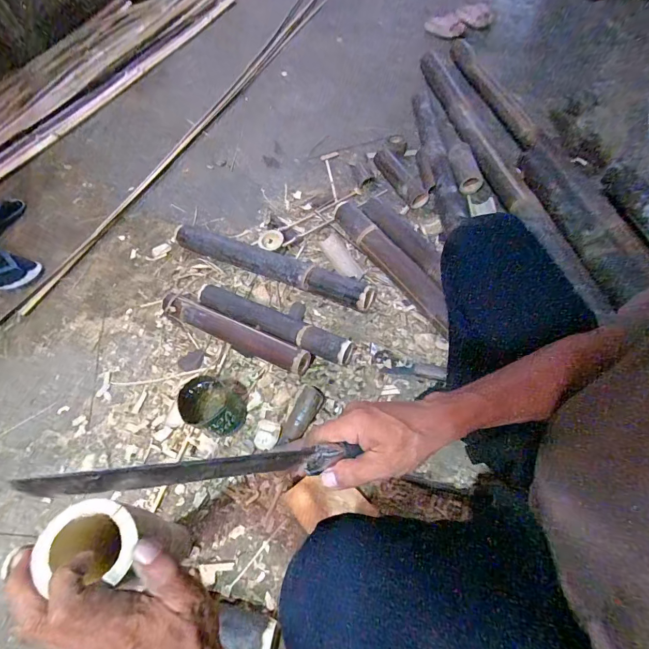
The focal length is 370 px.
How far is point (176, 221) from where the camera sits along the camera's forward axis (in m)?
1.132

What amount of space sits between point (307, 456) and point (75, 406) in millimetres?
764

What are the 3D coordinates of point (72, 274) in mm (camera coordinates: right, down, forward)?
(-726, -145, 1065)

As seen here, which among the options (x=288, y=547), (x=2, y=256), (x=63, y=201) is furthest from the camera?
(x=63, y=201)

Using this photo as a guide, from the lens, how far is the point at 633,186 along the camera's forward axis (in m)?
0.958

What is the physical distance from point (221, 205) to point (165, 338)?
0.467 meters

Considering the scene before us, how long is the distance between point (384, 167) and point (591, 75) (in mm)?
584

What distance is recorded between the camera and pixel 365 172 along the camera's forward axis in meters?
1.135

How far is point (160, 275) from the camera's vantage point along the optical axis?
1.037 metres

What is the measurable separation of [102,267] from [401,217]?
2.853 ft

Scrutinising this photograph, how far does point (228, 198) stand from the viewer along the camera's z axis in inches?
45.58

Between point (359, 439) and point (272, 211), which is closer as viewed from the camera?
point (359, 439)

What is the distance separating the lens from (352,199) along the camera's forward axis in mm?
1122

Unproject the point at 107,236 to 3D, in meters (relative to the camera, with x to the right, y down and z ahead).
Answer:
(-0.660, -0.268, 1.125)

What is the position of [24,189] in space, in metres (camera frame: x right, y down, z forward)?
(-0.989, -0.444, 1.211)

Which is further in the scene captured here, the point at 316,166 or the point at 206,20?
the point at 206,20

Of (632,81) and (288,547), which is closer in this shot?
(288,547)

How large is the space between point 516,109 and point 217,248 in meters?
0.939

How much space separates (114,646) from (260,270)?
2.590ft

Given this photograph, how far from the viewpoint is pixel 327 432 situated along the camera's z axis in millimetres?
357

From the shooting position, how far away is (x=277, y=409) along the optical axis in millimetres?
816

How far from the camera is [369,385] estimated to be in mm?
827

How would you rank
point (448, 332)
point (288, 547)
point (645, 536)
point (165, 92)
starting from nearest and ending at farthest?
point (645, 536)
point (288, 547)
point (448, 332)
point (165, 92)
